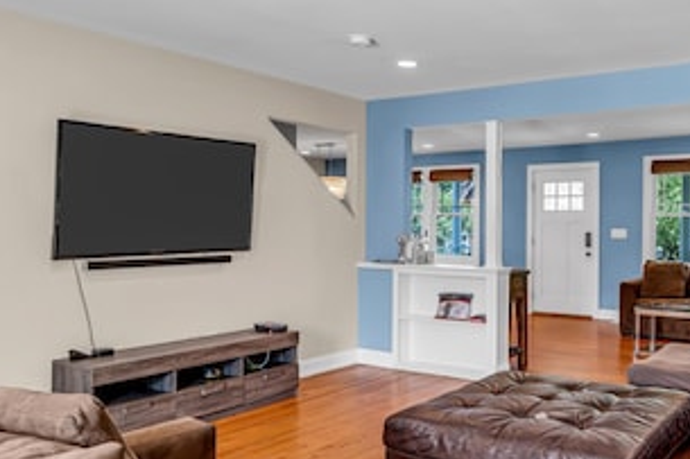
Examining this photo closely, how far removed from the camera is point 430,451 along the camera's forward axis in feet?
8.38

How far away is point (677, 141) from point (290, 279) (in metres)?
5.02

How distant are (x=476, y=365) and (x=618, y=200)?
152 inches

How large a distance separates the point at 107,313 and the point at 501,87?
3.17 meters

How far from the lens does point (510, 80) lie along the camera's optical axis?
495cm

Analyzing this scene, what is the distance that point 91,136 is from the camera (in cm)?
417

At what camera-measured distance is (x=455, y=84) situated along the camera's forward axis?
5.19m

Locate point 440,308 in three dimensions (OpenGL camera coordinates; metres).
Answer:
(0.81, -0.65, -5.40)

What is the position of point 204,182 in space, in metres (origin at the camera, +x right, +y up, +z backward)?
(-0.87, 0.31, -4.66)

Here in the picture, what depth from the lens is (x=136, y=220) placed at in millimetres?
4370

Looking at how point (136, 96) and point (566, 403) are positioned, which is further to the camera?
point (136, 96)

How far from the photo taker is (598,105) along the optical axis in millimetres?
4524

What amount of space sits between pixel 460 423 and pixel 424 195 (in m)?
7.40

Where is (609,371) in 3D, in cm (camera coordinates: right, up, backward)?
(219, -119, -515)

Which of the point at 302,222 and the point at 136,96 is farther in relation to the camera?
the point at 302,222

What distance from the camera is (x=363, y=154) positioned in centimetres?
595

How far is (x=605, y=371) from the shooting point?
5.16m

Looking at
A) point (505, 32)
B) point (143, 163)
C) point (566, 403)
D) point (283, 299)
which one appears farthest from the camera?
point (283, 299)

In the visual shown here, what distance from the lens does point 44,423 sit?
1439mm

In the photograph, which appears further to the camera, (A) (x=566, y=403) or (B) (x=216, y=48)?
(B) (x=216, y=48)

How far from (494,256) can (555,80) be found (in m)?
1.47

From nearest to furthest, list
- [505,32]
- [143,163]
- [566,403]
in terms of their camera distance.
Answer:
[566,403] < [505,32] < [143,163]

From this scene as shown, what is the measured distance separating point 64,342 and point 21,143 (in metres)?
1.12
